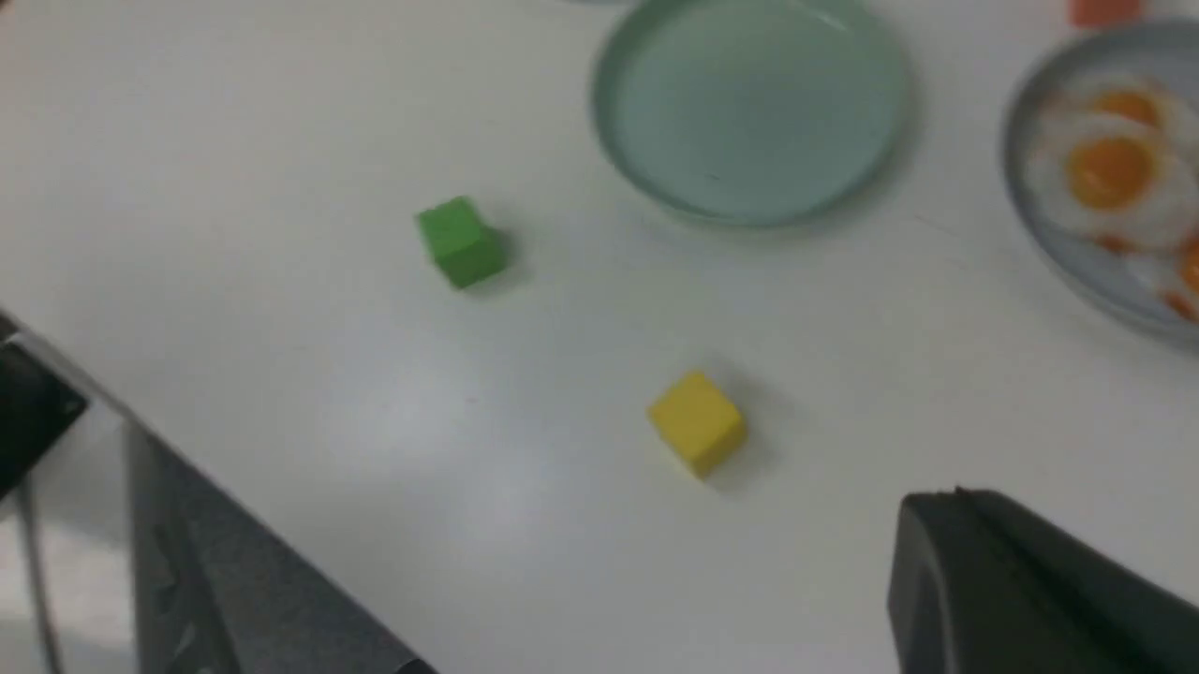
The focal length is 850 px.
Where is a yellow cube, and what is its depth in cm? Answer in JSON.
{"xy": [695, 422], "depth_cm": 42.2}
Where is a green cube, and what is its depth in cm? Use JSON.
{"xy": [458, 241], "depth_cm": 49.1}
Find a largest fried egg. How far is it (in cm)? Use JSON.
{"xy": [1109, 173], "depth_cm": 45.2}
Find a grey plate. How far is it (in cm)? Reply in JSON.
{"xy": [1087, 275], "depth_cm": 45.0}
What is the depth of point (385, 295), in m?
0.53
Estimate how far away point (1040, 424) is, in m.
0.43
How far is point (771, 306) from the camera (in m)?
0.48
